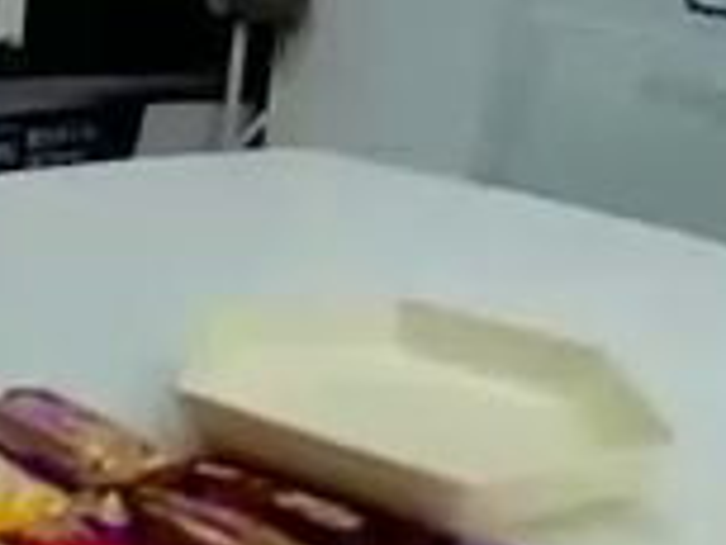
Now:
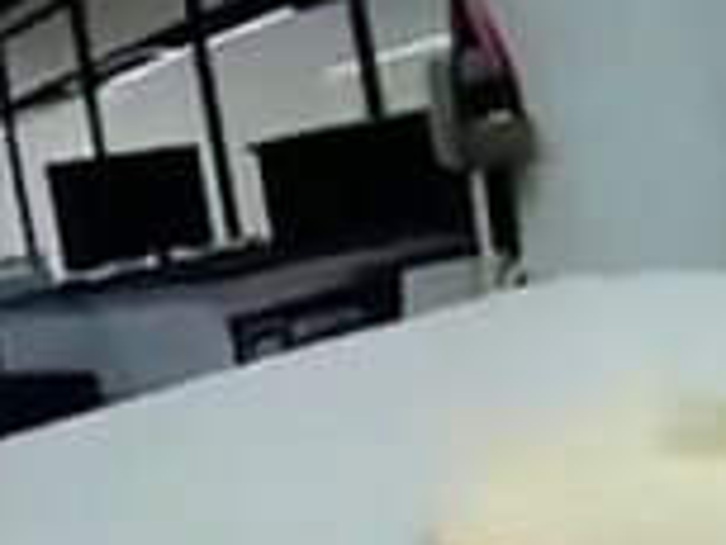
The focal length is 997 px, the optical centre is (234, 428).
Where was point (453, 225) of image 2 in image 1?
[205, 69]
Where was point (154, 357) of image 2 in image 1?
out of view
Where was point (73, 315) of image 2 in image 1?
out of view
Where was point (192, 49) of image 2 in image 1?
out of view
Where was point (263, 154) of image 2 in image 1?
out of view
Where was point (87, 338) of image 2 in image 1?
out of view
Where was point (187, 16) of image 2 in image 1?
out of view
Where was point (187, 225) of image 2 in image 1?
out of view
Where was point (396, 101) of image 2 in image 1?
out of view
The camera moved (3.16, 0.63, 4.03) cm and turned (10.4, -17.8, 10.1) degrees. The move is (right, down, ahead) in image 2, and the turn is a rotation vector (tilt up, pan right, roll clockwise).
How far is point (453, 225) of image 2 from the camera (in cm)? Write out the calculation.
Match in image 1: (205, 69)
Lens distortion: too large to triangulate
Depth by eye ~ 297.3 cm
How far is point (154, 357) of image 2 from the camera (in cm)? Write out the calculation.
Match in image 1: out of view, so can't triangulate
Depth by eye ~ 257.5 cm
